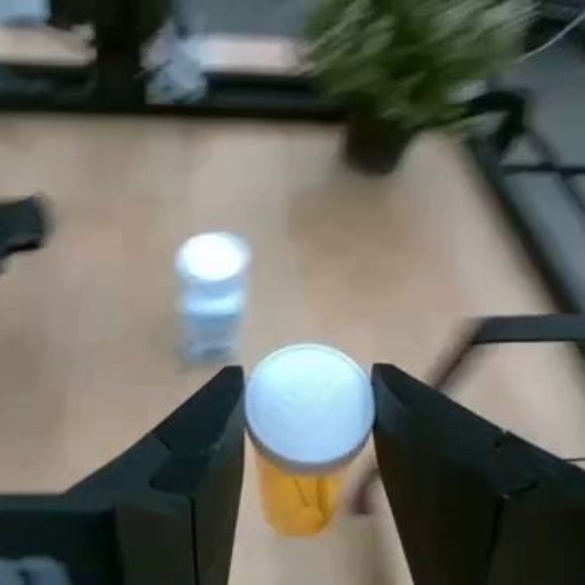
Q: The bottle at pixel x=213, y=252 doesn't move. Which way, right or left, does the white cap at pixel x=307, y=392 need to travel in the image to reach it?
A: Left
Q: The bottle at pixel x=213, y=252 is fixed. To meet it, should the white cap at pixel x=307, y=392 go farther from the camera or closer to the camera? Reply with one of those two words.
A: Farther
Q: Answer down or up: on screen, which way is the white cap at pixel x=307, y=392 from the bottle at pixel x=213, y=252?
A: Down
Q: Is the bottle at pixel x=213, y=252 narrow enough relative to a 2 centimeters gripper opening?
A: No
